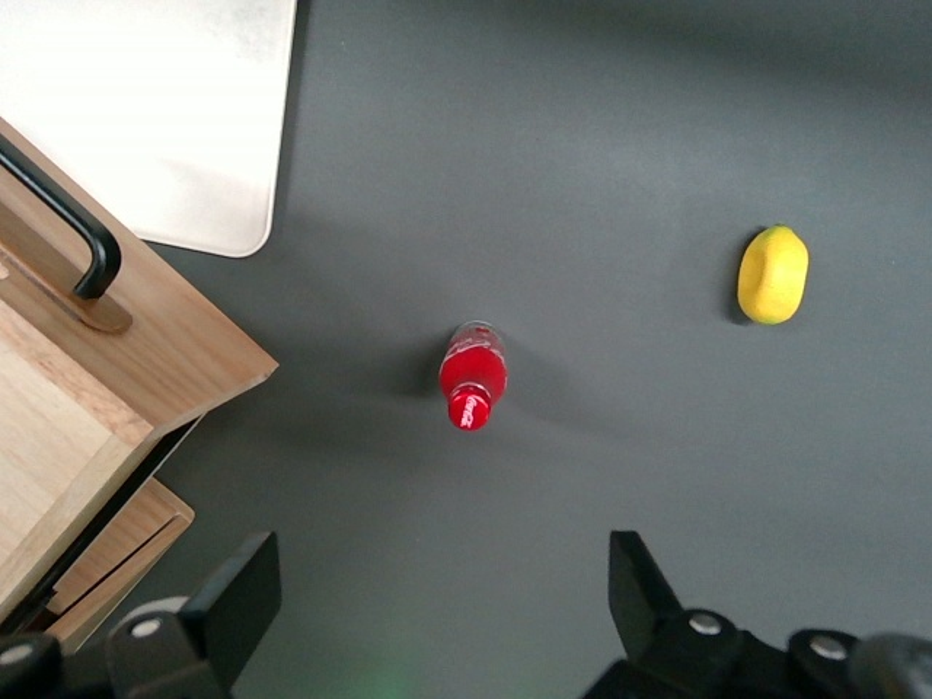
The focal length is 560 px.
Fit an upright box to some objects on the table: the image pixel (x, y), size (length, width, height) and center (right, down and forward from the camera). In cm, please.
1. red soda bottle: [474, 367], [4.6, 4.3, 18.9], [0.7, 0.8, 44.9] cm
2. yellow lemon: [773, 270], [8.2, 4.4, 5.0], [26.7, -6.7, 49.2] cm

